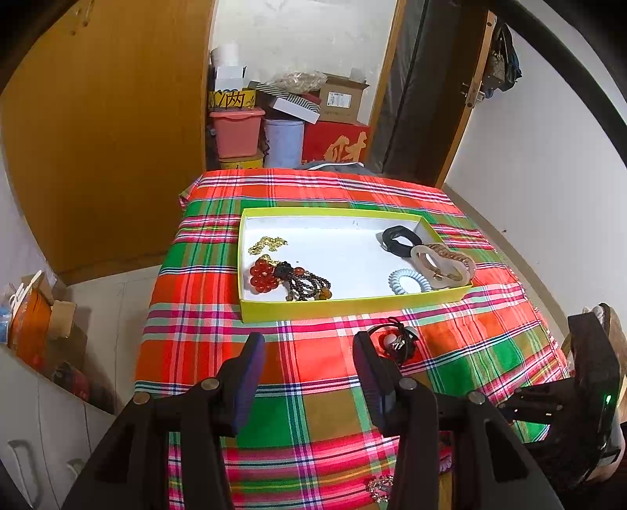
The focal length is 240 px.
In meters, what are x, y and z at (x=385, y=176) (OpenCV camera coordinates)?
(0.651, -0.847, 1.902)

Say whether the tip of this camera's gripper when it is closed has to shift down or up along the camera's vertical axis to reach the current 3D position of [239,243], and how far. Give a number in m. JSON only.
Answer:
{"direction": "up", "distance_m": 0.068}

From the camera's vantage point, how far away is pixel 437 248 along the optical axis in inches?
11.05

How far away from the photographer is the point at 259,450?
0.473 feet

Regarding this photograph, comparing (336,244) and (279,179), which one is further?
(279,179)

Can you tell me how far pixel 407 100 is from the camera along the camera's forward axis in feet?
4.668

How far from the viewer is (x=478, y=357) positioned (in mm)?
224

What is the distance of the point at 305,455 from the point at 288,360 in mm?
85

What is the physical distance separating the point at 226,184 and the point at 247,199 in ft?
0.224

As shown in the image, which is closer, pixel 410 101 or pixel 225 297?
pixel 225 297

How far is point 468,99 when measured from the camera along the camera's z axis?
30.31 inches

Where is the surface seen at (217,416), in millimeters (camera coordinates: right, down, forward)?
(-31, 47, 65)

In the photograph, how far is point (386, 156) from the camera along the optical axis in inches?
71.03

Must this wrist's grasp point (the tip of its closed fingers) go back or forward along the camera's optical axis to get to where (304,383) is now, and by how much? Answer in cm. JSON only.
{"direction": "forward", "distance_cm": 6.0}

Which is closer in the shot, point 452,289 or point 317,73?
point 452,289

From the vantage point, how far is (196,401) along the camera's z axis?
0.214 feet

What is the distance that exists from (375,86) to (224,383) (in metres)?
1.553

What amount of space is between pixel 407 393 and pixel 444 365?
0.189 m

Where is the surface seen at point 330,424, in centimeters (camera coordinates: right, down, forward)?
(1.6, 12.2, 16.8)

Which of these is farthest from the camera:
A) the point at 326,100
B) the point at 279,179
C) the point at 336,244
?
the point at 326,100

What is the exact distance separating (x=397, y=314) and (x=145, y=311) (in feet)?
2.746

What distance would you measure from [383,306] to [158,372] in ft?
0.754

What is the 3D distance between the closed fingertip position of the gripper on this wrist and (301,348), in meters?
0.089

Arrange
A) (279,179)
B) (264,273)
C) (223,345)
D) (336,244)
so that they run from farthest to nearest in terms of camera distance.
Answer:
(279,179) → (336,244) → (264,273) → (223,345)

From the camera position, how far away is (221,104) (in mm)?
722

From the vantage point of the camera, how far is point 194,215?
325mm

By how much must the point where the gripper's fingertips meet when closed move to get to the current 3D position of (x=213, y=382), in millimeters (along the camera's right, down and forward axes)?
(-35, 4, -55)
